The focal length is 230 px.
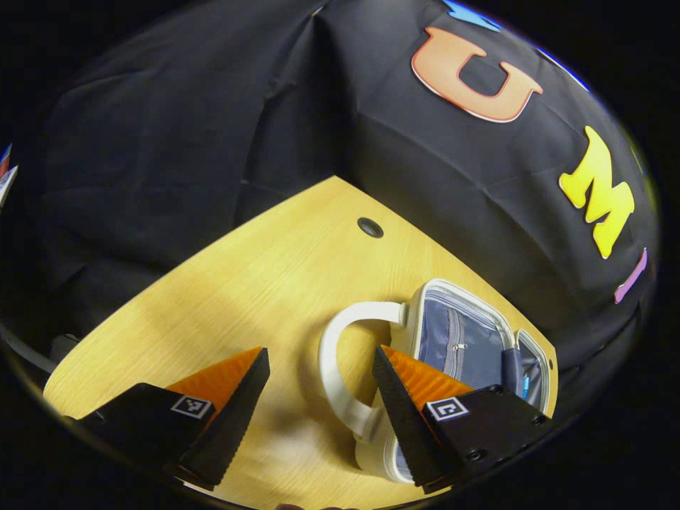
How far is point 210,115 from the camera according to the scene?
0.29 metres

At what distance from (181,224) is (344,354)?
486 millimetres

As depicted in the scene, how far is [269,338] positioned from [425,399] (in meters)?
0.13

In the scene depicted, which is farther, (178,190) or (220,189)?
(220,189)

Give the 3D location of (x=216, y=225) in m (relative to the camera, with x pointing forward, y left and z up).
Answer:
(0.491, 0.304, 0.084)

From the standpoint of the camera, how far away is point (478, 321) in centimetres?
24.2

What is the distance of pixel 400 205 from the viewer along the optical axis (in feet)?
1.50

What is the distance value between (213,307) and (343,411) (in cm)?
13.1

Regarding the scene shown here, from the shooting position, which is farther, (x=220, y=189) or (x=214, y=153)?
(x=220, y=189)

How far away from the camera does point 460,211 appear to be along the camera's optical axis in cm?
41.6

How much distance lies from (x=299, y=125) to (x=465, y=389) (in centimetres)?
53.6

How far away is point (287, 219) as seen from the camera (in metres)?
0.28

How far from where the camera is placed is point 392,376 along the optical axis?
0.332 feet

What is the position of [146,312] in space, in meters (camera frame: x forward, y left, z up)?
(0.119, 0.147, -0.050)

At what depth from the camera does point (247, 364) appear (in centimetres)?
10.5

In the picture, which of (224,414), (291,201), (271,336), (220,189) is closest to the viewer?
(224,414)

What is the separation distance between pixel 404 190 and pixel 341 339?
0.37 metres

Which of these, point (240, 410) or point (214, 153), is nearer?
point (240, 410)

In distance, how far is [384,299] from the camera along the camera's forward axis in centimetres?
25.9

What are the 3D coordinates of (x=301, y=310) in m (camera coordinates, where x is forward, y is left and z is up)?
(0.195, 0.035, -0.057)

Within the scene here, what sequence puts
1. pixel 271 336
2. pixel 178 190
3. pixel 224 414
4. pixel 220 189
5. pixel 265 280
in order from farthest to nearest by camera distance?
pixel 220 189 → pixel 178 190 → pixel 265 280 → pixel 271 336 → pixel 224 414

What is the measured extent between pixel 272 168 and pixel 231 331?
454 mm

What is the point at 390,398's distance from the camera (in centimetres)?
9.4
